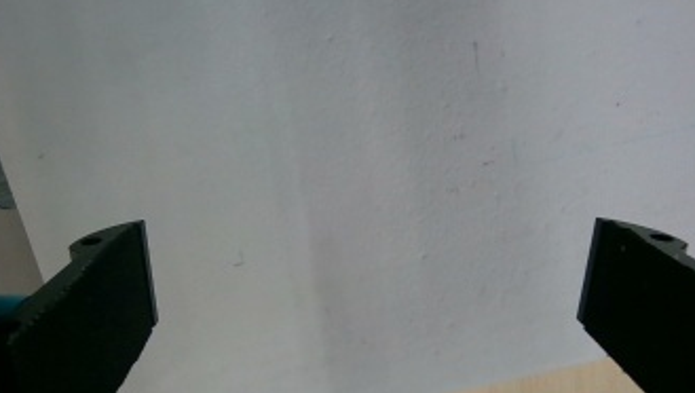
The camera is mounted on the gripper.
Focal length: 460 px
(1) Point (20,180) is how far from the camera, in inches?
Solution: Approximately 8.4 inches.
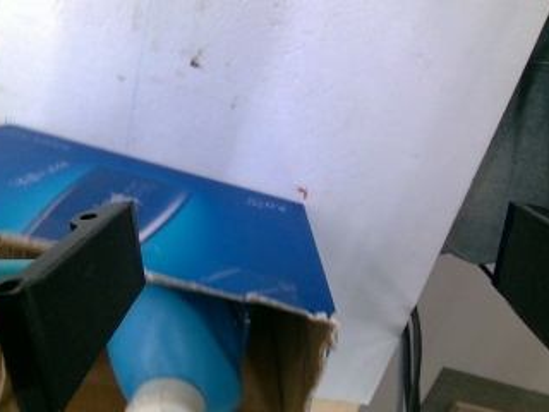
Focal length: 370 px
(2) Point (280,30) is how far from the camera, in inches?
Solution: Approximately 11.1 inches.
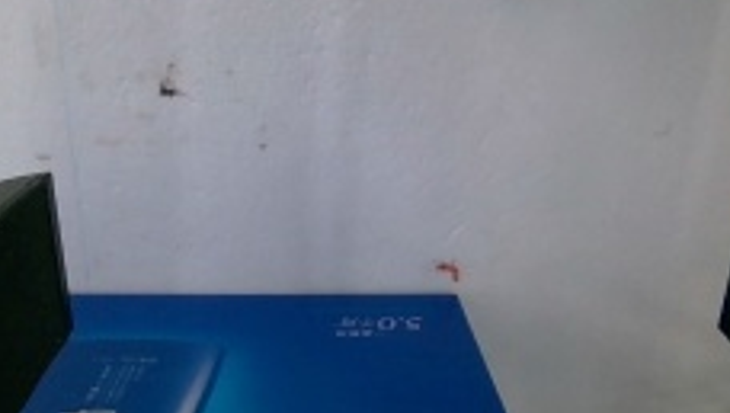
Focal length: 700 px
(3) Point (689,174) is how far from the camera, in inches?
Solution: Approximately 11.4 inches.
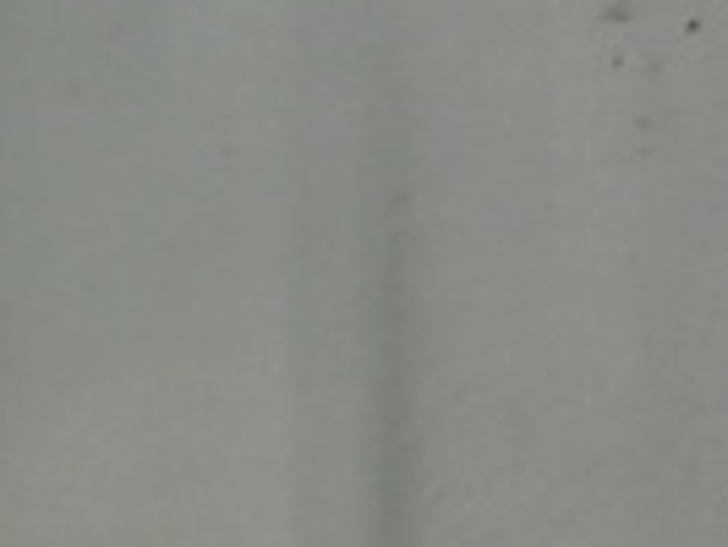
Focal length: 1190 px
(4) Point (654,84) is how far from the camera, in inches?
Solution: Approximately 9.2 inches.
